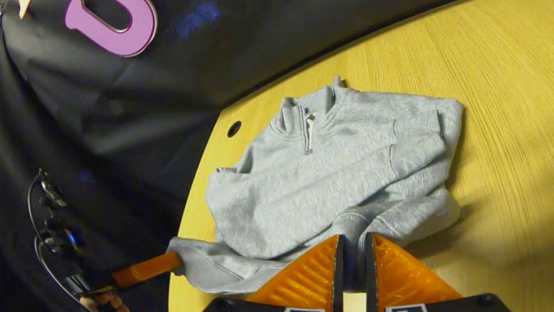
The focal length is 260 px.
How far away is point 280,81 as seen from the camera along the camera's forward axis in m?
0.673

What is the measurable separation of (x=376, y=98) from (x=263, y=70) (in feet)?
1.039

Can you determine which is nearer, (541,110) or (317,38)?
(541,110)

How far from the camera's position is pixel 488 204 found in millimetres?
195

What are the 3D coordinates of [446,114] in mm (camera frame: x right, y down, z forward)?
(202, -54, 256)

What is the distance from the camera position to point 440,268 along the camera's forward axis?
202mm

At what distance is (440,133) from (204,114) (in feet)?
2.209

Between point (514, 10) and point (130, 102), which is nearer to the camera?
point (514, 10)

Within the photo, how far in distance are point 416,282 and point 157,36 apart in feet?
2.036

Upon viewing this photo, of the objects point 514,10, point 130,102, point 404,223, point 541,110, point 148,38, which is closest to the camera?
point 404,223

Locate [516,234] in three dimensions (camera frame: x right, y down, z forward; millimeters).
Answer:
(219, 100, 156)

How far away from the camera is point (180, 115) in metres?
0.736

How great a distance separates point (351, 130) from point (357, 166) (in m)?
0.126

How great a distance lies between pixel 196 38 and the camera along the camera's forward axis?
1.603ft

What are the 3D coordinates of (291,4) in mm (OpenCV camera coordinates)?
(8, -320, 408)

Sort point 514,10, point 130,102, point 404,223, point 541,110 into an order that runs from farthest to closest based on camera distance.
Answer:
point 130,102 → point 514,10 → point 541,110 → point 404,223

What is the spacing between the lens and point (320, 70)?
22.18 inches

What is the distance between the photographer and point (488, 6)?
0.296 meters

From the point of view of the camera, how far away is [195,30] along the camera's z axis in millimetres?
470

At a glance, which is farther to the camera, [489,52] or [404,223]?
[489,52]

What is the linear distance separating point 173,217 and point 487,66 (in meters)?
1.129

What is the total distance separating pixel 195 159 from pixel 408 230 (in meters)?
0.815

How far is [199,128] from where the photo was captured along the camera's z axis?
79.4cm
